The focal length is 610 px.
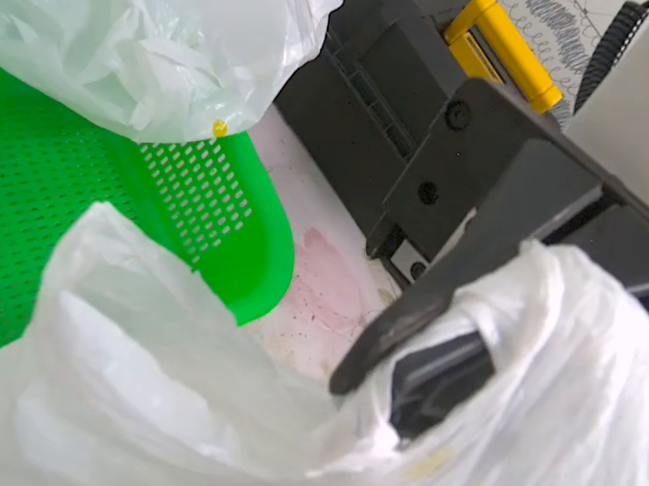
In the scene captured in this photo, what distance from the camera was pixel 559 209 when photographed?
5.20 inches

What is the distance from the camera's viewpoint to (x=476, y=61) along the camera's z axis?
598 millimetres

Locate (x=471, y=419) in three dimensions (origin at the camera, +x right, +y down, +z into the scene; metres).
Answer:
(0.023, 0.026, 0.097)

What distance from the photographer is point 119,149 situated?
1.611ft

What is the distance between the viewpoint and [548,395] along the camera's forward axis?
99 mm

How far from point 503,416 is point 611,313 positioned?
0.026 m

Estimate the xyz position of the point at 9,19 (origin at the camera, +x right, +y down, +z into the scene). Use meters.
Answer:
(-0.186, -0.124, 0.368)

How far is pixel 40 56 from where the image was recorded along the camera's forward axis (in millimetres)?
372

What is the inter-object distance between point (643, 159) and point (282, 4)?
33.1cm

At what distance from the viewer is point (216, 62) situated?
1.421 feet

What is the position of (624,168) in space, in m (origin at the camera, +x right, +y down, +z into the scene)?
(0.078, -0.018, 0.158)

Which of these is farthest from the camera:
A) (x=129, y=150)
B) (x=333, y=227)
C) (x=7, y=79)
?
(x=333, y=227)

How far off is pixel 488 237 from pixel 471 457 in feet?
0.140

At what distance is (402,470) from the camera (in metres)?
0.097

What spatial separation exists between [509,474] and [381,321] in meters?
0.030

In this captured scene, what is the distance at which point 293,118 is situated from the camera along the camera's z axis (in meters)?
0.656

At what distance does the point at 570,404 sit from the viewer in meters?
0.098

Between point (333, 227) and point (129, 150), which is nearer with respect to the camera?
point (129, 150)

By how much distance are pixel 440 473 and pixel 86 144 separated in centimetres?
44.1

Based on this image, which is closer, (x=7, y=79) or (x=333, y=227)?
(x=7, y=79)

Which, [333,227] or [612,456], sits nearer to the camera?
[612,456]

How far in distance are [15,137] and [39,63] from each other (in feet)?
0.300

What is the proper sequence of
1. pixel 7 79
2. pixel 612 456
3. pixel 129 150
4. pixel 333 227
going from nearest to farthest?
pixel 612 456 → pixel 7 79 → pixel 129 150 → pixel 333 227
